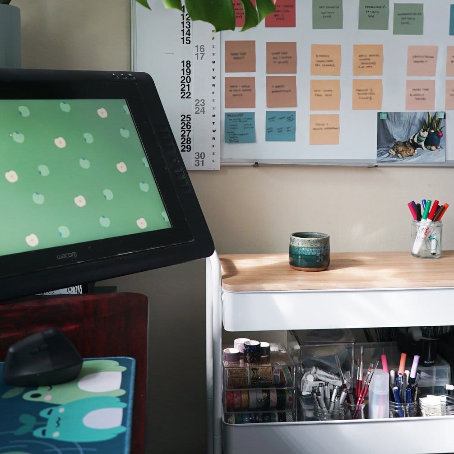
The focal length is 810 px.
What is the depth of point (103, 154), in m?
1.235
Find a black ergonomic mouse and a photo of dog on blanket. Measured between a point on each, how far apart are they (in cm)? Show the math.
Black ergonomic mouse: at (42, 360), depth ~ 113.9 cm
Photo of dog on blanket: at (411, 137), depth ~ 213.8 cm
Offset across the image ~ 83.9 cm
Depth offset = 213.8 - 113.9 = 99.9 cm
Distance = sqrt(offset across the image**2 + depth offset**2) = sqrt(83.9**2 + 99.9**2) = 130.5 cm
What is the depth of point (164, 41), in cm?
203.8
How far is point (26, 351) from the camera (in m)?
1.149
